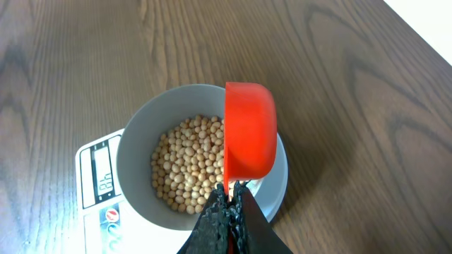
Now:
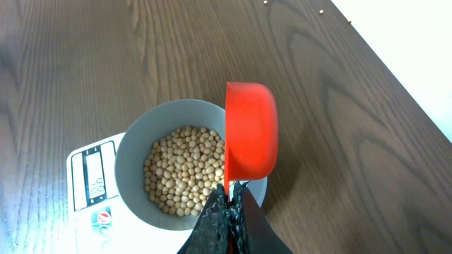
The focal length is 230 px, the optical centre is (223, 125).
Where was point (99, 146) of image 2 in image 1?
[107, 140]
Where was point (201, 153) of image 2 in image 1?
[212, 144]
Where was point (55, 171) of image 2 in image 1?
[65, 168]
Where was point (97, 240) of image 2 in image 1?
[106, 240]
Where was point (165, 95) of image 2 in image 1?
[175, 86]
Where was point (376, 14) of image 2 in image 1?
out of view
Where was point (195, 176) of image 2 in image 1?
[206, 170]
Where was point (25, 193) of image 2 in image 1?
[37, 190]
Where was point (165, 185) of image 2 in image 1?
[173, 180]
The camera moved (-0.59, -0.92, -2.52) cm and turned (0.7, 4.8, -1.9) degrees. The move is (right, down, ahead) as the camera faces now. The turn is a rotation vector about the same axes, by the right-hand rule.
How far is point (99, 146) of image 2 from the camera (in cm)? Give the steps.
In image 1: (107, 140)
Lens distortion: small
With the camera's turn undone = (107, 140) rotated by (-0.7, -4.8, 1.9) degrees = (81, 139)
Disparity in x = 81 - 99 = -18 px
Pixels from centre = 81 - 223 = -142 px
Depth = (focal length · move right - pixels from centre · move ahead) / disparity = (230 · (-0.59) - (-142) · (-2.52)) / (-18) = (-135.7 - 357.84) / (-18) = -493.54 / (-18) = 27.4 cm
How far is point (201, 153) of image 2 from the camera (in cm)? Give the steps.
In image 1: (212, 144)
Lens distortion: small
With the camera's turn undone = (212, 144) rotated by (-0.7, -4.8, 1.9) degrees = (192, 146)
Disparity in x = 192 - 201 = -9 px, too small to triangulate
Estimated depth ≈ 23.5 cm
